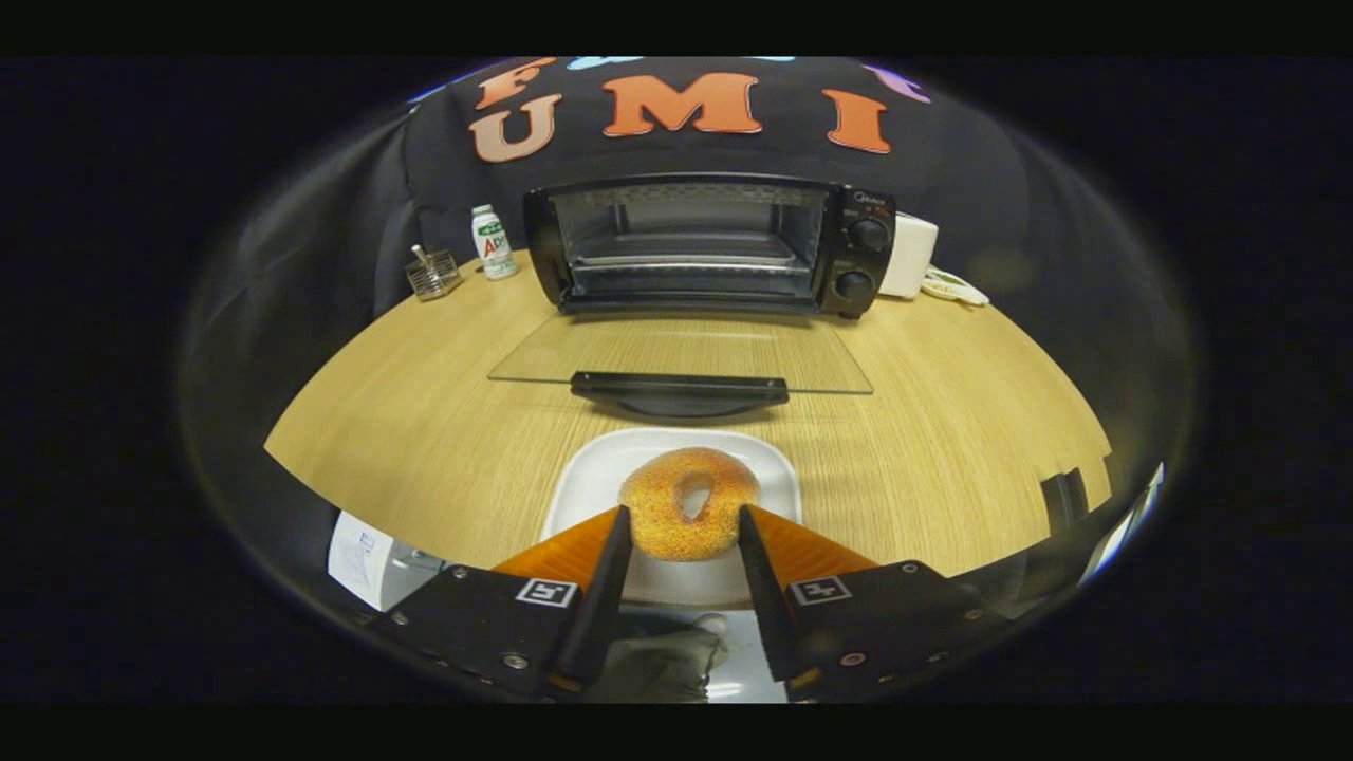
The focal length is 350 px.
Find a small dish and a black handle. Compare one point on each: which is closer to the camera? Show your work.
Small dish: at (956, 285), depth ≈ 46.2 cm
Black handle: at (680, 391), depth ≈ 22.1 cm
Depths: 22.1 < 46.2
Closer to the camera: black handle
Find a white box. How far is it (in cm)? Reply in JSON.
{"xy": [910, 254], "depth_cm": 35.0}
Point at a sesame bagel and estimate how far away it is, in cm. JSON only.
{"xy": [677, 529], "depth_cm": 13.3}
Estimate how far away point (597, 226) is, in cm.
39.8
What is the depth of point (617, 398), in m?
0.230
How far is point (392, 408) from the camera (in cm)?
26.2
